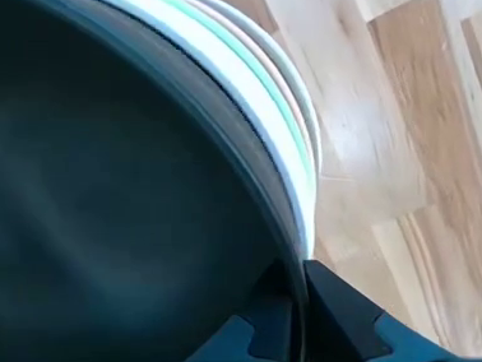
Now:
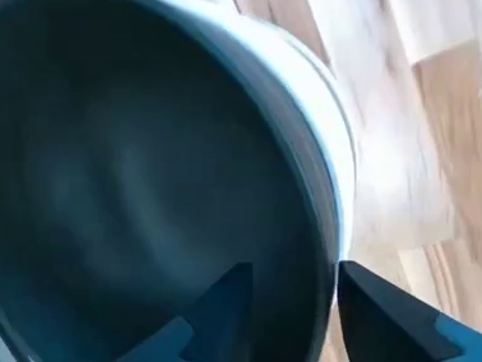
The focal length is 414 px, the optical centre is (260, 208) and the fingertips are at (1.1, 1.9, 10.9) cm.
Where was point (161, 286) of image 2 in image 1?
[91, 317]
